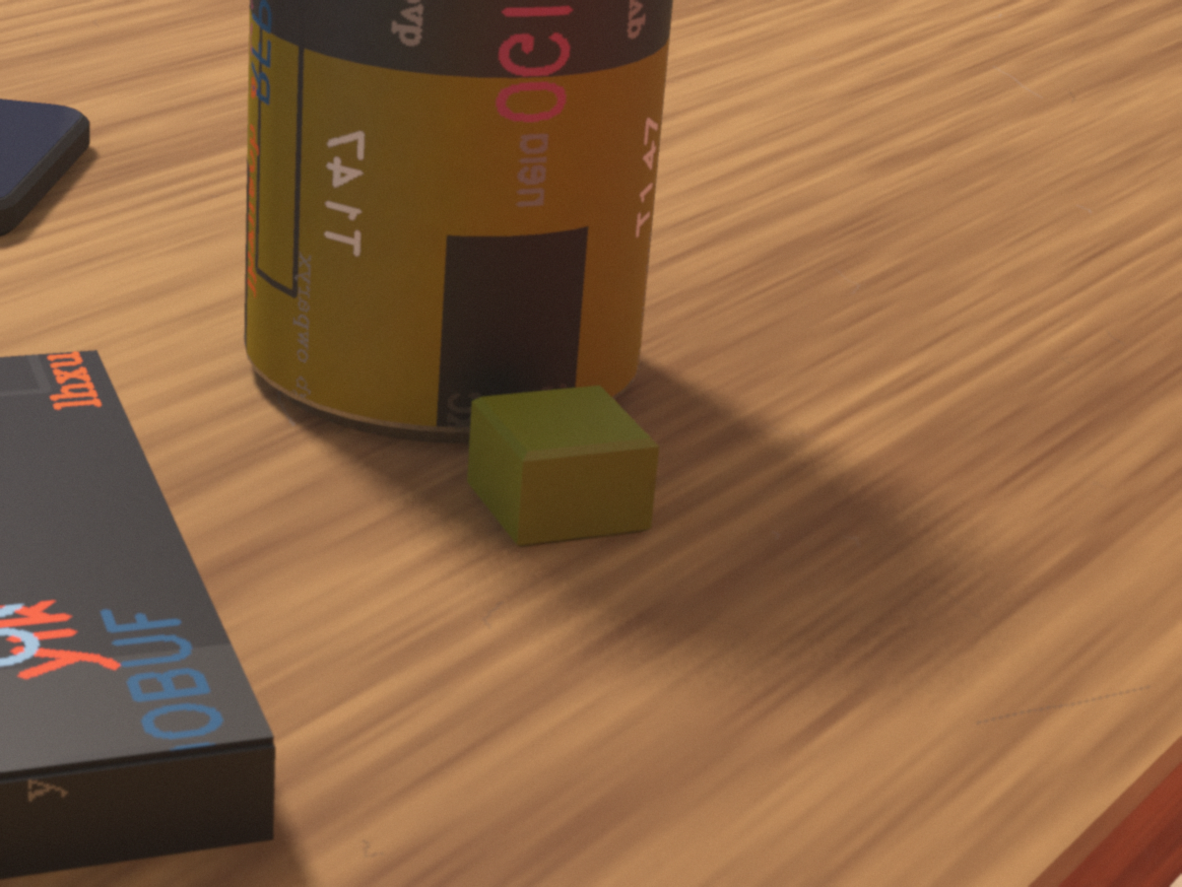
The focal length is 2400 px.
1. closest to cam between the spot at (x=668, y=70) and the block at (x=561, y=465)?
block at (x=561, y=465)
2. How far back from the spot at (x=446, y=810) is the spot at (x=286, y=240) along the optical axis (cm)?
9.6
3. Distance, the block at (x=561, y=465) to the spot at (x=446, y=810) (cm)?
8.0
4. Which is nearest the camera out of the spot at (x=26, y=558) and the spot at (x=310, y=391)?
spot at (x=26, y=558)
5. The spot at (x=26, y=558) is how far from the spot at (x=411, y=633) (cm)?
5.8
